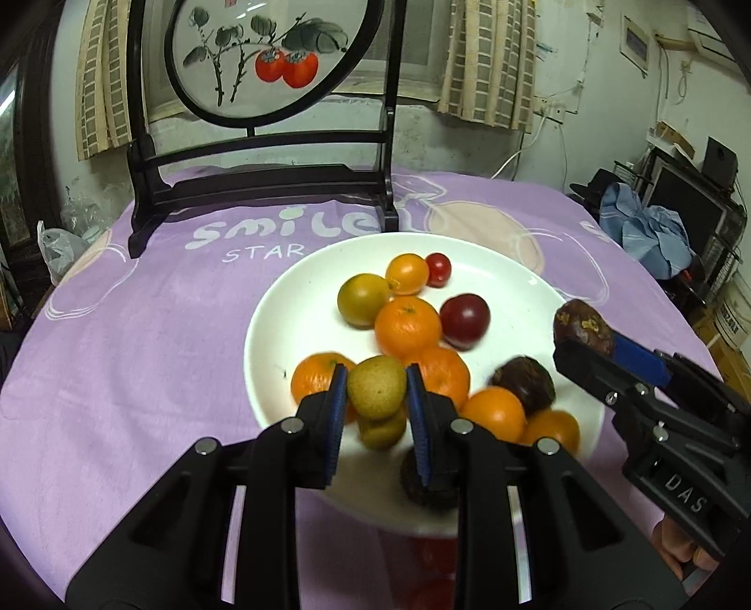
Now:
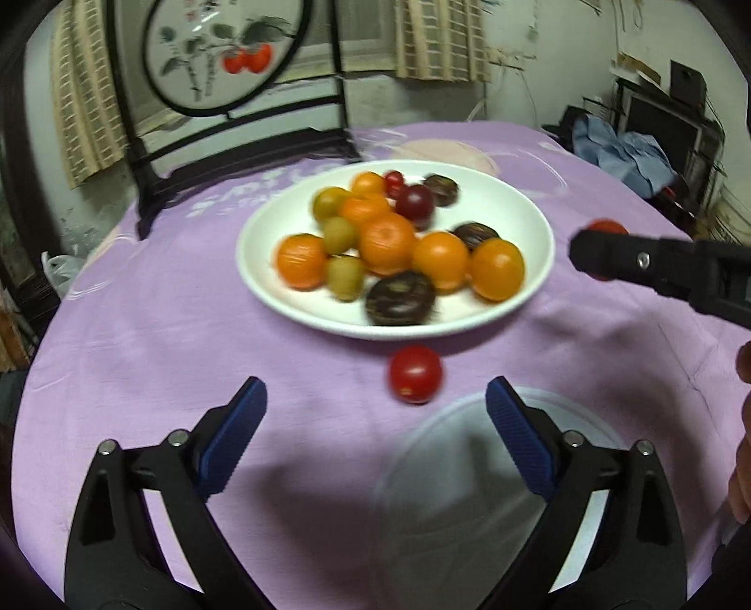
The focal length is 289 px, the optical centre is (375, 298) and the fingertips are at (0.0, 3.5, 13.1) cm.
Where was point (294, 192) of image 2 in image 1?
[316, 260]
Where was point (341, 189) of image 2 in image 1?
[378, 277]
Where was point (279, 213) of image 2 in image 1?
[297, 292]
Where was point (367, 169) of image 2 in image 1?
[409, 247]
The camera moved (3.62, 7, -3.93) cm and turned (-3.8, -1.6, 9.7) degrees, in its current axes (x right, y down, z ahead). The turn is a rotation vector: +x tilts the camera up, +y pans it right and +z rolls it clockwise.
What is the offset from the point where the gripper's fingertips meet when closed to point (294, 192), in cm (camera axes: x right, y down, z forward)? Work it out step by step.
In image 1: (316, 260)
Lens distortion: too large to triangulate
Depth ≈ 27.6 cm
Right of the camera ≈ -8.4 cm
Down from the camera ≈ -10.9 cm
Offset = (right, down, depth) - fingertips = (-8.4, -10.9, 27.6) - (0.0, 3.5, 13.1) = (-8.4, -14.4, 14.5) cm
Between the fingers? no
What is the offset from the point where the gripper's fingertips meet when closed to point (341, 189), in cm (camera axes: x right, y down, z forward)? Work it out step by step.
In image 1: (378, 277)
Lens distortion: too large to triangulate
Depth ≈ 24.7 cm
Right of the camera ≈ -3.1 cm
Down from the camera ≈ -9.8 cm
Offset = (right, down, depth) - fingertips = (-3.1, -9.8, 24.7) - (0.0, 3.5, 13.1) = (-3.1, -13.3, 11.6) cm
Between the fingers? no
